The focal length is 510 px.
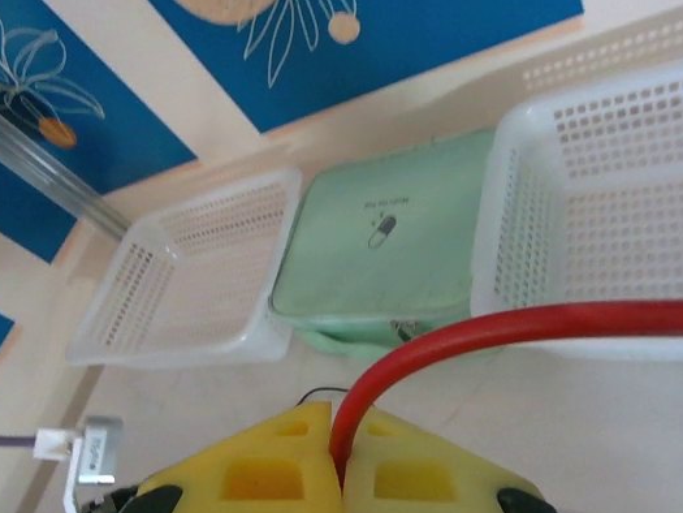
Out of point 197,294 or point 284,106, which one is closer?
point 284,106

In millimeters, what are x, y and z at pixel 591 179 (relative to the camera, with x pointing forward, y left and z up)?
(517, -253, 78)

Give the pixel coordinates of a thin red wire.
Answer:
(531, 323)

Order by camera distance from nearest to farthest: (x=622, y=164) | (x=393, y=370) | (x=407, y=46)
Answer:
1. (x=393, y=370)
2. (x=622, y=164)
3. (x=407, y=46)

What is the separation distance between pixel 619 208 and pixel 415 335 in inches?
9.18

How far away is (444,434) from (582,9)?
16.76 inches

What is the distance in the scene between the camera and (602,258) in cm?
47.1

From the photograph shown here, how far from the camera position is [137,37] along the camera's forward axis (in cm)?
61.2

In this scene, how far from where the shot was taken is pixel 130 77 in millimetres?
666

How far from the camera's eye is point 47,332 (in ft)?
2.69

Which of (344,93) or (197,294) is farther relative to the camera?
(197,294)

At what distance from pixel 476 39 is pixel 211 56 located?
31.3cm

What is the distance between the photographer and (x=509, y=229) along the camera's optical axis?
446mm

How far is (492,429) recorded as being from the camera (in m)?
0.44

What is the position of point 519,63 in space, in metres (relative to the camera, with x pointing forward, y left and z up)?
(0.552, -0.193, 0.210)

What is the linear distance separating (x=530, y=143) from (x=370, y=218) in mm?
175

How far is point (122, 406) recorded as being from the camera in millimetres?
728

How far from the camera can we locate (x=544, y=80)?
0.56 metres
